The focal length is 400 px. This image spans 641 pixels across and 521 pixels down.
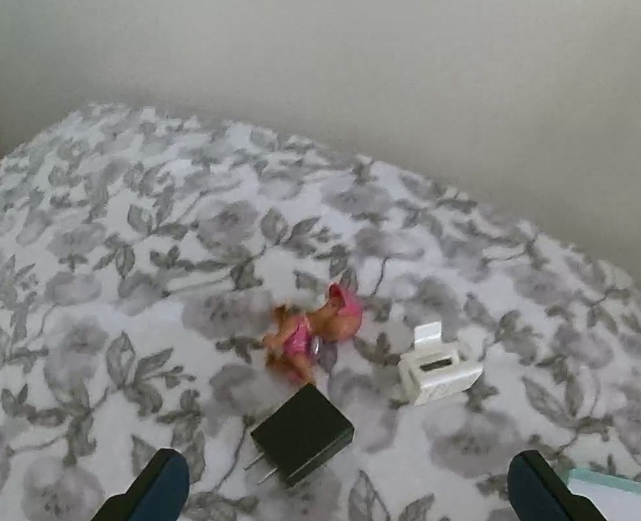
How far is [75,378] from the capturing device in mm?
258

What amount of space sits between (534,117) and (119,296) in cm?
47.0

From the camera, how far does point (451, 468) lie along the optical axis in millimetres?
228

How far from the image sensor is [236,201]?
0.418 m

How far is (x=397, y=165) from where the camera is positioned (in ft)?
1.698

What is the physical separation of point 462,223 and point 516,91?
0.176m

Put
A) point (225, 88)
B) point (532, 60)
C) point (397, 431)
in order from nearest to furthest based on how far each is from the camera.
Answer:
1. point (397, 431)
2. point (532, 60)
3. point (225, 88)

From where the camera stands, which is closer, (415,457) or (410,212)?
(415,457)

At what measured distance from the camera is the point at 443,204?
436mm

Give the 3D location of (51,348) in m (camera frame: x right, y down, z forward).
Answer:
(-0.228, 0.061, 0.275)

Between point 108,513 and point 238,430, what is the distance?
18.4 centimetres

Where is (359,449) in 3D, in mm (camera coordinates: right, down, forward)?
(25, 122, 237)

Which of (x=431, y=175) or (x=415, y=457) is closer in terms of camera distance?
(x=415, y=457)

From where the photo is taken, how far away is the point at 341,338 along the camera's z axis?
0.904 ft

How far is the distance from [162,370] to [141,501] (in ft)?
0.693

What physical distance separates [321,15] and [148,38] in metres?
0.324

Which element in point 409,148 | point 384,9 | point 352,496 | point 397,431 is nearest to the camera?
point 352,496

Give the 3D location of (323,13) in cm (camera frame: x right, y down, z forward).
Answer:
(-0.1, -32.0, 44.3)

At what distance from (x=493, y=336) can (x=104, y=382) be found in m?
0.308

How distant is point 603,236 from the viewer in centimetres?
42.3

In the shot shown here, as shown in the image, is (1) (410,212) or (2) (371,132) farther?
(2) (371,132)

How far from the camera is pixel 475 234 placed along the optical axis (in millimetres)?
403

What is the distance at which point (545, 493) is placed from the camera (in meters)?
0.072
